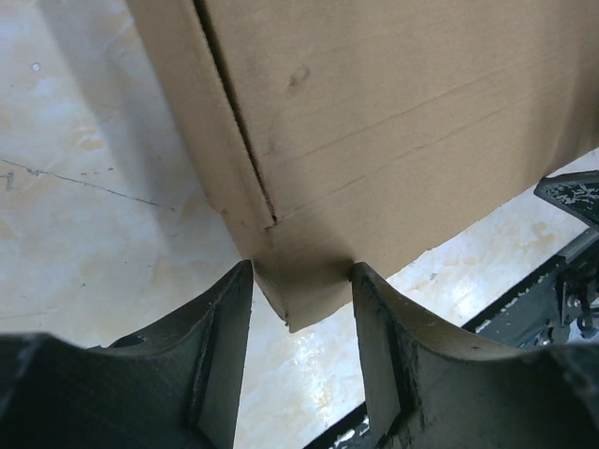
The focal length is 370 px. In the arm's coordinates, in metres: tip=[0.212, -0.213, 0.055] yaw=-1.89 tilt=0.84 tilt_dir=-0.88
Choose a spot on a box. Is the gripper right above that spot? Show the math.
Box: pixel (354, 130)
Where the gripper would land: (306, 272)
Offset right in the image: about 0.007 m
Offset up in the image: about 0.055 m
Image right, in the arm's axes = (cos(yaw), sin(yaw)) = (cos(-1.89), sin(-1.89)) = (-0.314, -0.949)
Image up, in the arm's axes = (-sin(yaw), cos(yaw)) = (0.949, -0.314)
Move = offset right * image right + offset up * image up = 0.007 * (-0.314, -0.949) + 0.055 * (0.949, -0.314) = (0.050, -0.024) m
Goal = tip + move = (0.212, -0.213) + (0.050, -0.024) = (0.262, -0.237) m
Distance to move = sqrt(0.050^2 + (-0.024)^2) = 0.055 m
Lined up (within 0.02 m)? 0.055 >= 0.02, so no
